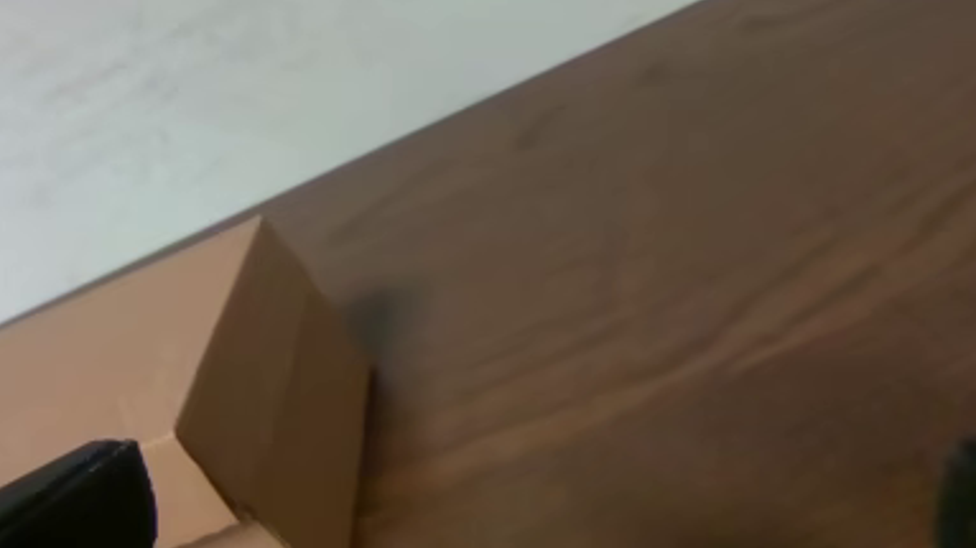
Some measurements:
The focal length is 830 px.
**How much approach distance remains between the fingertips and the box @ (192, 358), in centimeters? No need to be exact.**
17 centimetres

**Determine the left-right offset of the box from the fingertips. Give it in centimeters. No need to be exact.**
Left by 12 centimetres

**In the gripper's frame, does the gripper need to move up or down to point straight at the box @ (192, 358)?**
Down

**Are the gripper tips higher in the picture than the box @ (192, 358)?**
No

